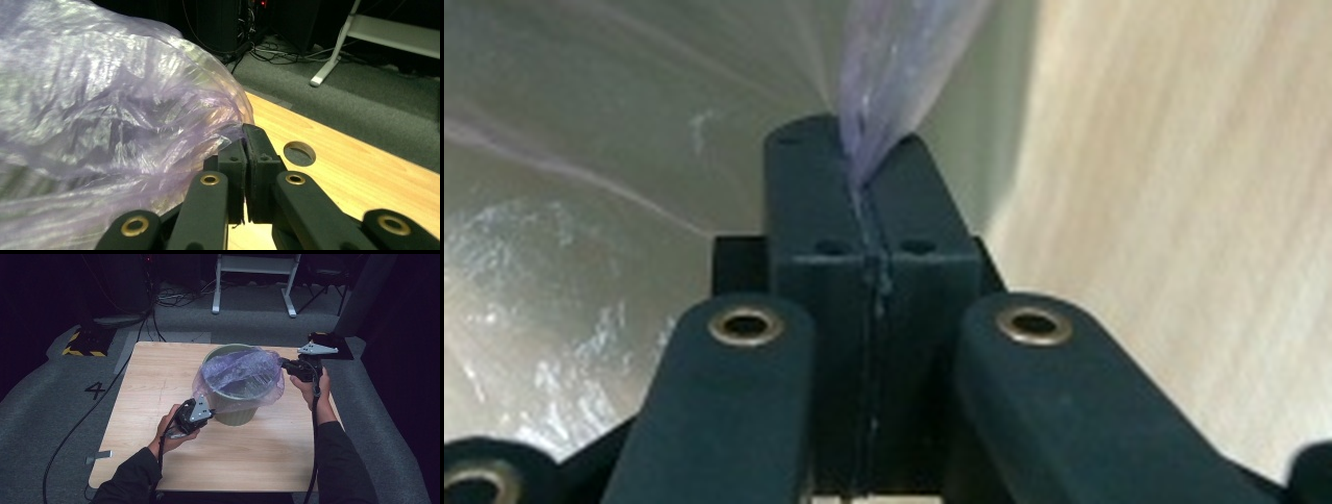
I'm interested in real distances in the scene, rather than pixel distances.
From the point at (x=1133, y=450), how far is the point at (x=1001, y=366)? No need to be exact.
12 millimeters.
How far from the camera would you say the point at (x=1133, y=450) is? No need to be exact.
65 millimeters.
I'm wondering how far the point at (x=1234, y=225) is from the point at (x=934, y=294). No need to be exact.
150 millimeters.
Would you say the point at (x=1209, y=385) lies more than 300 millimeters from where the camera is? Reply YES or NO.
NO.
